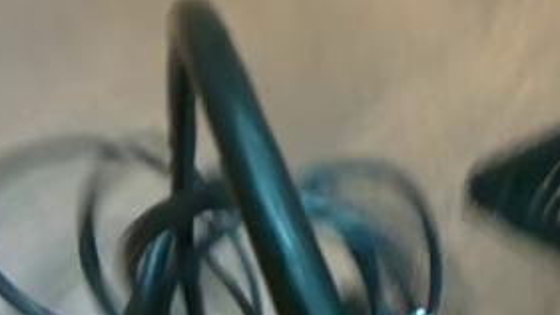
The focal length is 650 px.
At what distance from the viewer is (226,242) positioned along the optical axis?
0.371m

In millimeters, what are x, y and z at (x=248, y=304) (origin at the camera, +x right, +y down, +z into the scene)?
(-15, 77, 354)

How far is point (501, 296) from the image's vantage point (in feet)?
1.205

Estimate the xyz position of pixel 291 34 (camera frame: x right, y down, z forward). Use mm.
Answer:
(10, -87, 463)

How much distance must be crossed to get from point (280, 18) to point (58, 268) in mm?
222

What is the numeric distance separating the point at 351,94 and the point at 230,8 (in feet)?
0.357

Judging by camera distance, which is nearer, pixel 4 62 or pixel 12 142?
pixel 12 142

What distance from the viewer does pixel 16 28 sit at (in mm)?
441

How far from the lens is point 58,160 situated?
1.287 ft

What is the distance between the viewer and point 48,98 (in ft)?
1.362

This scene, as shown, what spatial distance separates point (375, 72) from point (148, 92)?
0.496 feet

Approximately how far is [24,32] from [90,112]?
0.076 m

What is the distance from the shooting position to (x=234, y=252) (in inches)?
14.60

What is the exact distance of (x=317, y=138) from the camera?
0.417 m

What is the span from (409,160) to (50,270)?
0.213 m

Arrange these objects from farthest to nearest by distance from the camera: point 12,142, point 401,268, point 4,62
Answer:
point 4,62 > point 12,142 > point 401,268

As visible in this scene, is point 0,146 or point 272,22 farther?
point 272,22

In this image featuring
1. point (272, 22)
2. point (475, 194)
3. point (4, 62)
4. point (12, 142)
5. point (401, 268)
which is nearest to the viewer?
point (475, 194)

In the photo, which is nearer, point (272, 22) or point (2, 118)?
point (2, 118)

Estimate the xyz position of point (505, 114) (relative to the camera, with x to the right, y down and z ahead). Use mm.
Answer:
(161, -31, 443)

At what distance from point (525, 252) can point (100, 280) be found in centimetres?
24.2

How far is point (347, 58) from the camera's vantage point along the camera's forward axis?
45.7cm

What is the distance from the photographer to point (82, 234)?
0.369 metres
